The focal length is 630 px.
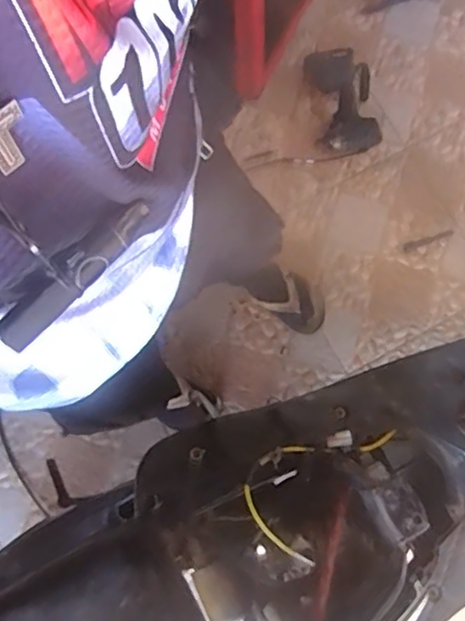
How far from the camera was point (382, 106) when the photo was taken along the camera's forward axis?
4.881ft

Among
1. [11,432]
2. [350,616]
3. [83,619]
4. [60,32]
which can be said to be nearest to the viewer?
[60,32]

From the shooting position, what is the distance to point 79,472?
1350 millimetres

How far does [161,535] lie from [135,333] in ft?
0.776

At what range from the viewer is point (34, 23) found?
9.97 inches

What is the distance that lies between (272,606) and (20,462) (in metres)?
0.739

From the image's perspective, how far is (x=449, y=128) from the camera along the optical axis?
1477mm

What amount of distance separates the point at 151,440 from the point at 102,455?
0.349 ft

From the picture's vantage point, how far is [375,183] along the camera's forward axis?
1421mm

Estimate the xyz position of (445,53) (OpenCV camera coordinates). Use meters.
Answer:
(0.536, -0.643, 1.544)

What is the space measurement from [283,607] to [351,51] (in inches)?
48.09

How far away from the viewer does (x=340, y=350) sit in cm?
136.4

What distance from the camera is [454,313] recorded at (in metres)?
1.358

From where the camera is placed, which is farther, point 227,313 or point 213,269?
point 227,313

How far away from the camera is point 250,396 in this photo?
1355mm

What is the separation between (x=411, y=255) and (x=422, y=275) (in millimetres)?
53

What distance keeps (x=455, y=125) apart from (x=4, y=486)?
131.4 centimetres

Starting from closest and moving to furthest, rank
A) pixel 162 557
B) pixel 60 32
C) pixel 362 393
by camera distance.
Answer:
pixel 60 32, pixel 162 557, pixel 362 393

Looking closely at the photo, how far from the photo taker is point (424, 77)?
1.523 m

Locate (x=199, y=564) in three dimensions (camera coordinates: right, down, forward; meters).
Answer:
(-0.045, 0.368, 0.905)

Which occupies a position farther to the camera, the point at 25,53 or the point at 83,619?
the point at 83,619

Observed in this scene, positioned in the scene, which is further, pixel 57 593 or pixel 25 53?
pixel 57 593

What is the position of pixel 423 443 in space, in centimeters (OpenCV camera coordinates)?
(33.6, 23.3, 106.7)
